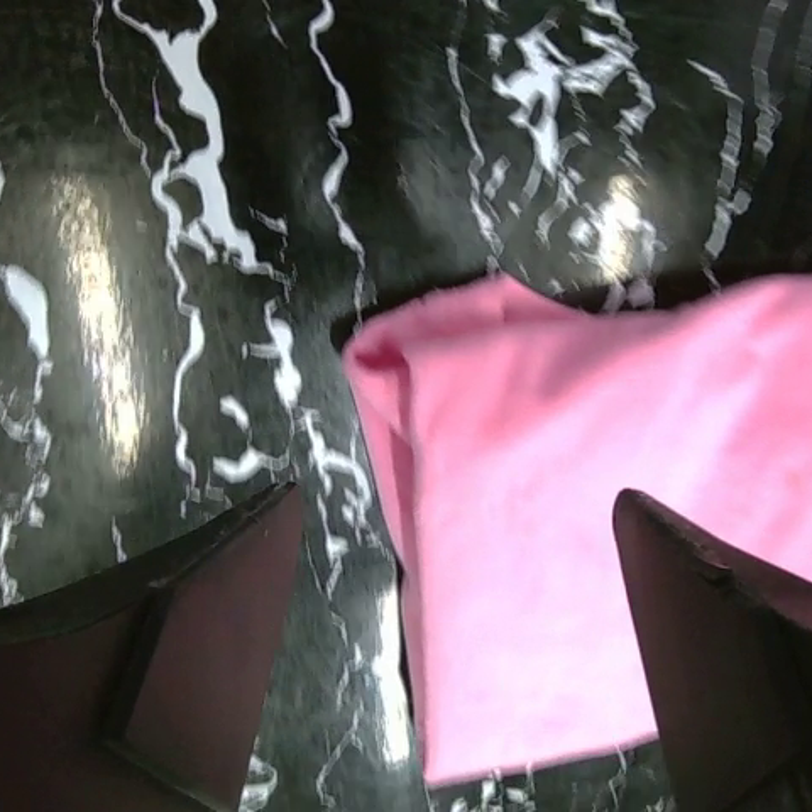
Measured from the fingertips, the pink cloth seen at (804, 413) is 0.17 m away.
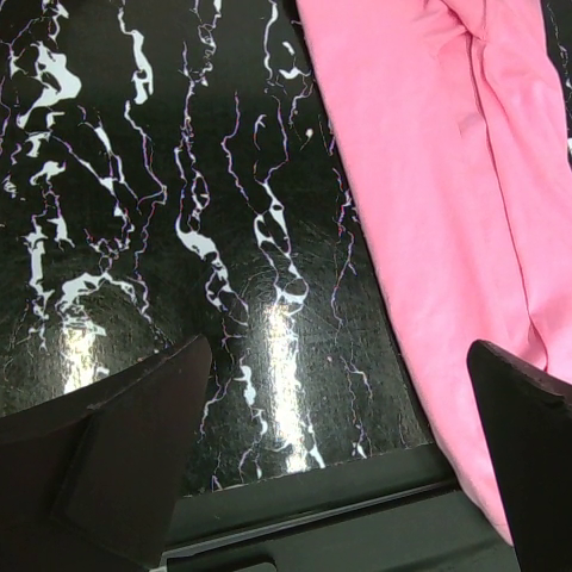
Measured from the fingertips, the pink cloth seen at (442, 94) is 0.33 m away.
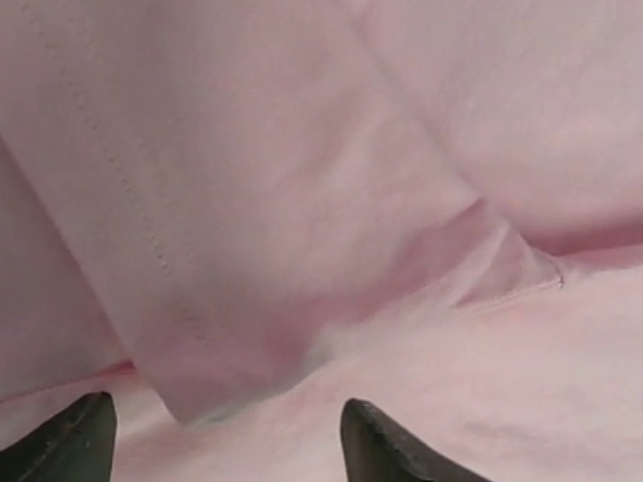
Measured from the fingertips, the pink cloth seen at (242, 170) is 0.06 m away.
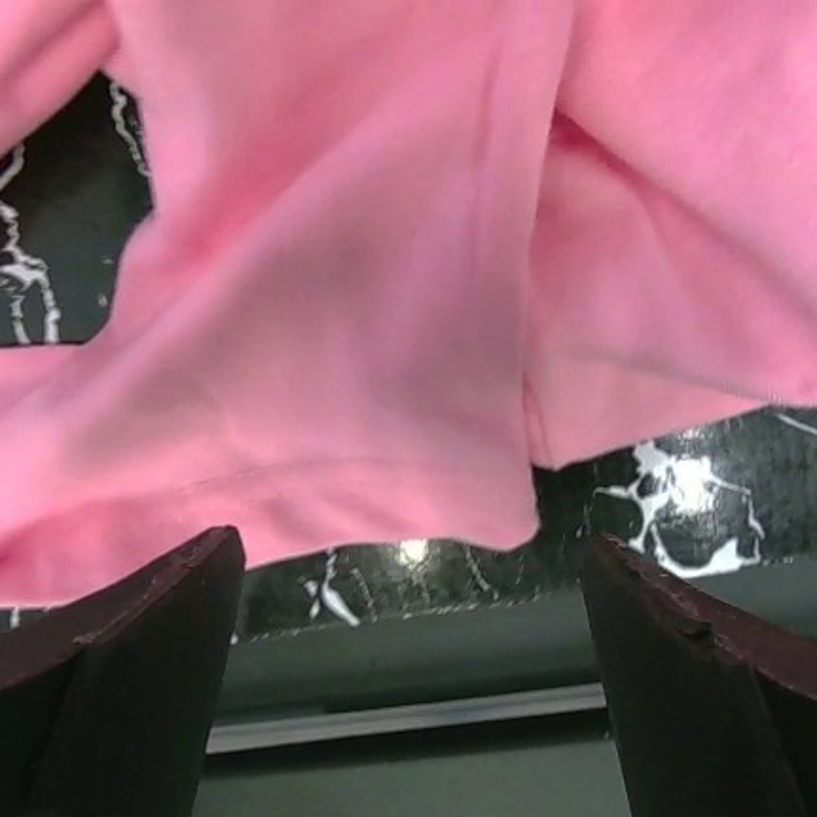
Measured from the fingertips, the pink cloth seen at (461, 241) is 0.06 m away.
